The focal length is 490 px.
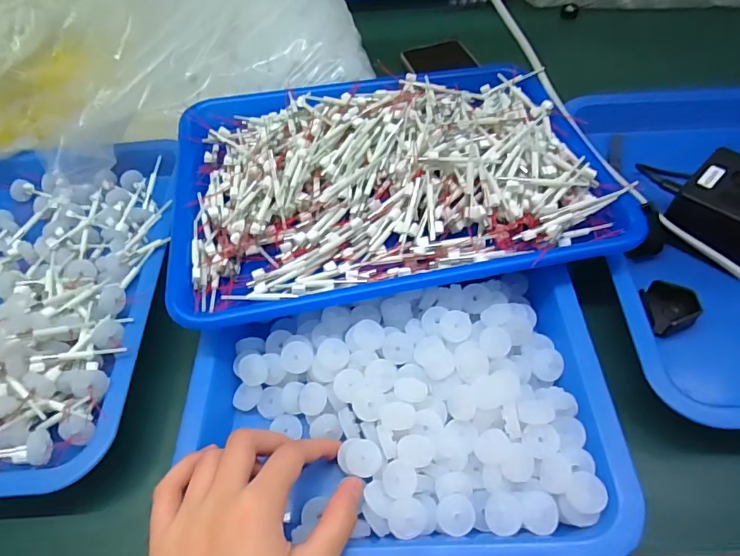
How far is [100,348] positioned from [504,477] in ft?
0.929

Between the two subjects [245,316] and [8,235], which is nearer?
[245,316]

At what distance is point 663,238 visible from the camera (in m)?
0.379

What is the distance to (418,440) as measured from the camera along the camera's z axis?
29.1cm

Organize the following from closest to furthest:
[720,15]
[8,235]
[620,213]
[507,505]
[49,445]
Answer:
[507,505] → [49,445] → [620,213] → [8,235] → [720,15]

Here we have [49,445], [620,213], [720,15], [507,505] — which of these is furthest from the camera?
[720,15]

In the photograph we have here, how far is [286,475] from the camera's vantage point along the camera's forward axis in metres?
0.263

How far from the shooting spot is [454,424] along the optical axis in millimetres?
301

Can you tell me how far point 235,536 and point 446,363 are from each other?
15.7 centimetres

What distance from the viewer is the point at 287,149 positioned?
39.5cm

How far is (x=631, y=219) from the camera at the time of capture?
34.4cm

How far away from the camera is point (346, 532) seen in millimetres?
258

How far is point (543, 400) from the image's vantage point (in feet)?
1.002

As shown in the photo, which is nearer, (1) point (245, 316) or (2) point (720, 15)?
(1) point (245, 316)

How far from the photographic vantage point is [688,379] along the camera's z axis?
0.377 meters

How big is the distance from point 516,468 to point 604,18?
60.3cm

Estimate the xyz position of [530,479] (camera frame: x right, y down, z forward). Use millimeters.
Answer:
(91, 115, 280)

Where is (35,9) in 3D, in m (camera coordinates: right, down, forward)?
(-0.337, -0.269, 0.496)

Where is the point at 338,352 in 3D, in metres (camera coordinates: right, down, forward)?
(-0.021, 0.049, 0.326)

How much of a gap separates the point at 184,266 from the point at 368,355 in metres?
0.142

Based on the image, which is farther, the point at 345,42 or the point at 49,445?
the point at 345,42

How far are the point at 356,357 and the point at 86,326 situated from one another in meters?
0.199

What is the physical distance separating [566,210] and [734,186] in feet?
0.445
